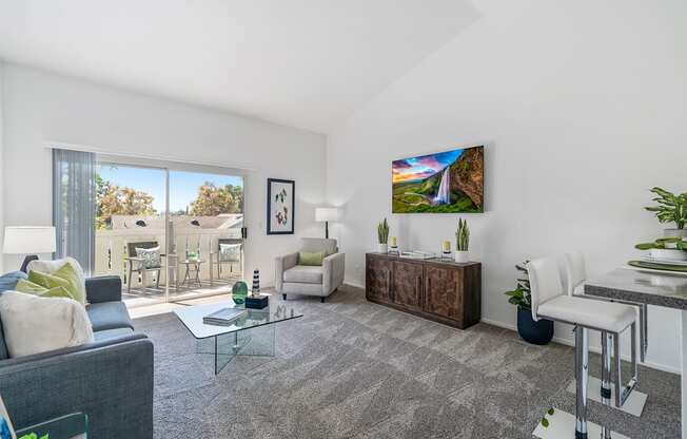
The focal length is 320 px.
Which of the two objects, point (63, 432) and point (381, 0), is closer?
point (63, 432)

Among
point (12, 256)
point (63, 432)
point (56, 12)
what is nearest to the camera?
point (63, 432)

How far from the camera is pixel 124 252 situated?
4.34 meters

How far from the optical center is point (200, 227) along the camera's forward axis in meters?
4.93

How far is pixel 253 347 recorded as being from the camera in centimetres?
306

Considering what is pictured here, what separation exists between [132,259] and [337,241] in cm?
324

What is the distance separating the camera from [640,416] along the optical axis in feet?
6.74

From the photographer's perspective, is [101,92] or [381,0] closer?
[381,0]

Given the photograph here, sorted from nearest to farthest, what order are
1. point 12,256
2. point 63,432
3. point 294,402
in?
point 63,432
point 294,402
point 12,256

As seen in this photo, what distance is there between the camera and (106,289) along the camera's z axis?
301 cm

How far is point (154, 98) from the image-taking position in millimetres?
4453

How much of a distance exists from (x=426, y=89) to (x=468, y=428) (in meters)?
3.99

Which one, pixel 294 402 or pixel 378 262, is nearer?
pixel 294 402

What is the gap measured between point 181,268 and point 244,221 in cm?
118

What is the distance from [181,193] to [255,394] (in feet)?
11.3

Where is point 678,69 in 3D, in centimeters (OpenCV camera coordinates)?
(274, -123, 262)

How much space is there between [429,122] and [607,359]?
10.8ft

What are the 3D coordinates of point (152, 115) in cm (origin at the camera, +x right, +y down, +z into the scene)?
(-265, -144, 443)

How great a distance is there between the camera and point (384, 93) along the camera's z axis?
5.08 meters

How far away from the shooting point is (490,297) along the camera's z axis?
12.5ft

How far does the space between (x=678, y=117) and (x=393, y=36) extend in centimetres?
281

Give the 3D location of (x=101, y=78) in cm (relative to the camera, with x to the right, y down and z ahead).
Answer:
(-297, -173, 394)

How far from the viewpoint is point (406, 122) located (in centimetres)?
474
